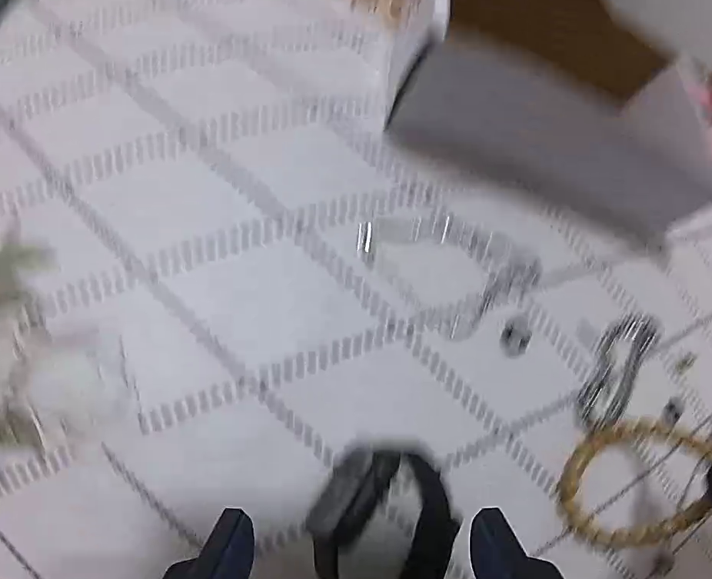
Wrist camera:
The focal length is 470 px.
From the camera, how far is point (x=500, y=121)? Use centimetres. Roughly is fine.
About 20 centimetres from the camera.
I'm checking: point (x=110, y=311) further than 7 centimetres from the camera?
Yes
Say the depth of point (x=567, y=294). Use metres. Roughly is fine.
I'd say 0.22 metres.
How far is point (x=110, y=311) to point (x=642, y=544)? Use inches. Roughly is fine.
About 11 inches, straight-line.
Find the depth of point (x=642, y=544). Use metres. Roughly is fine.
0.19 metres or so.
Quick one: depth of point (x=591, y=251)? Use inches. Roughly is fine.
9 inches, roughly.
